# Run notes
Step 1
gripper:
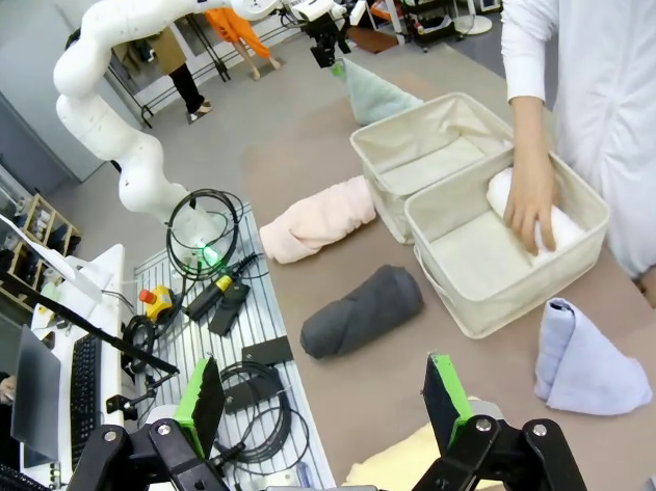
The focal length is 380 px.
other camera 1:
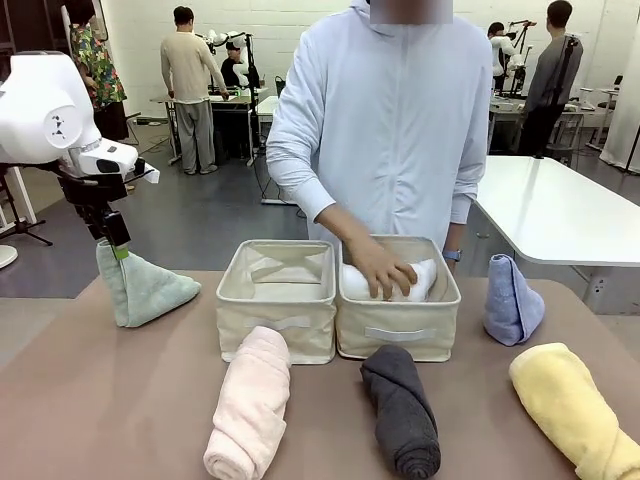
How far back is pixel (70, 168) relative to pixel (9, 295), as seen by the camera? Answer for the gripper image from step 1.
5.2 ft
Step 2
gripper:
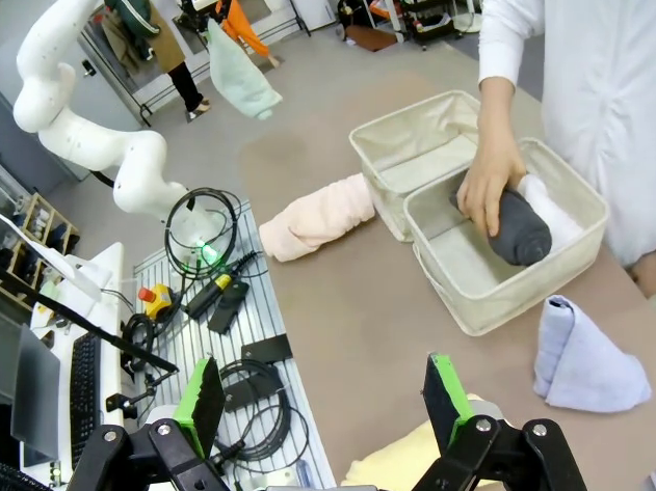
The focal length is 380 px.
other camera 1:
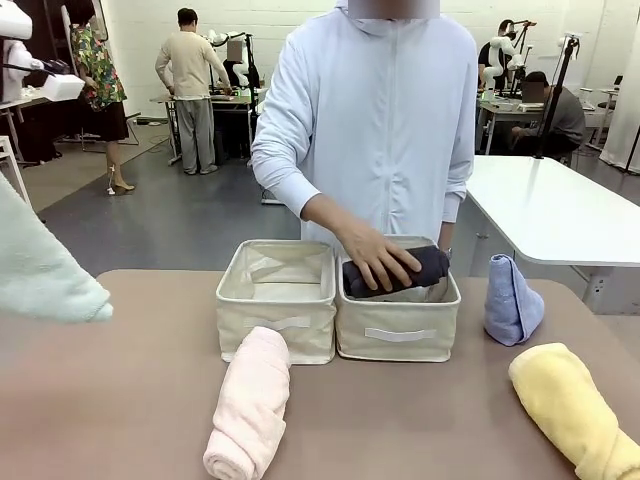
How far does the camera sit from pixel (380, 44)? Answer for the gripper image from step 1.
9.9 ft
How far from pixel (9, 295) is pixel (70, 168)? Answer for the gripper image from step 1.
7.1 ft
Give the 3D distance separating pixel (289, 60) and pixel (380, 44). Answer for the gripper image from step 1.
3.1 ft
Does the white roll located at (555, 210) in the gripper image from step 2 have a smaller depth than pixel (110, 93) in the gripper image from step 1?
Yes
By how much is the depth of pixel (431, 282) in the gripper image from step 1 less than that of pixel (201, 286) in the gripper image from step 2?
1.2 ft
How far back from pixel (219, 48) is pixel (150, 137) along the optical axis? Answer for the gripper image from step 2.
0.6 ft
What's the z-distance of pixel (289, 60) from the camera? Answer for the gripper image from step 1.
11.3 ft
